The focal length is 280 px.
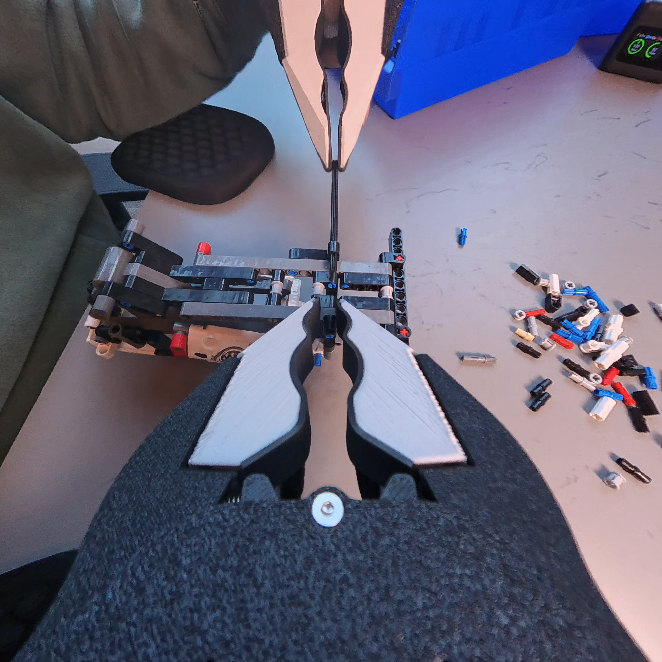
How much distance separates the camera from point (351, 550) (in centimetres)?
4.7

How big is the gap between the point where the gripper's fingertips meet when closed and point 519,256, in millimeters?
192

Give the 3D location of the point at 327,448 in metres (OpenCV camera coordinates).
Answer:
(-0.003, 0.079, 0.187)

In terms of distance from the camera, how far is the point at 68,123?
0.294 meters

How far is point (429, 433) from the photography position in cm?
7.0

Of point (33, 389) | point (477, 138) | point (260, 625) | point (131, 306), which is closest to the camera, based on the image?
point (260, 625)

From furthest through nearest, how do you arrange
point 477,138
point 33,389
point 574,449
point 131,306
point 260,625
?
point 477,138, point 33,389, point 574,449, point 131,306, point 260,625

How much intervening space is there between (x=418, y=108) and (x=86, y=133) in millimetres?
375

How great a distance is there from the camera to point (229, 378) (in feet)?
0.284

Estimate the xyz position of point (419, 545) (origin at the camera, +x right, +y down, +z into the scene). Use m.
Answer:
(0.015, 0.036, 0.047)

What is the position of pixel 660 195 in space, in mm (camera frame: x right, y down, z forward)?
(307, -127, 259)

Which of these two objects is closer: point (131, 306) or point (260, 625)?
point (260, 625)

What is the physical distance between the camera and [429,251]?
249 mm

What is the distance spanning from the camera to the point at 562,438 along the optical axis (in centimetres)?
18.2

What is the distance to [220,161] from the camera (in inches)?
11.20

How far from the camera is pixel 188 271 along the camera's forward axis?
16.6cm

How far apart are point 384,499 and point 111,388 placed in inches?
9.30

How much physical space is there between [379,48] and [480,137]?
7.86 inches

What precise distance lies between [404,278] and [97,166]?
516mm

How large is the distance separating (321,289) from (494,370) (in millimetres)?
143

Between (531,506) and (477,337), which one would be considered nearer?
(531,506)

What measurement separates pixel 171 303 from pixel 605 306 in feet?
1.000

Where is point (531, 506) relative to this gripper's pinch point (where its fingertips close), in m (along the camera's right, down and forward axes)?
(0.041, 0.050, -0.097)

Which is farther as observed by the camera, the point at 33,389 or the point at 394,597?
the point at 33,389

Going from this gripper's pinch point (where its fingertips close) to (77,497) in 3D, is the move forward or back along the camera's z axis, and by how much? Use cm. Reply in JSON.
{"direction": "forward", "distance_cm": 3.0}

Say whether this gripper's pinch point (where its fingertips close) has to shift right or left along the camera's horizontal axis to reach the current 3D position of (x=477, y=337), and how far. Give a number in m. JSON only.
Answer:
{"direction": "right", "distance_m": 0.113}

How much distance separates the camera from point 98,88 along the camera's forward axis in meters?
0.280
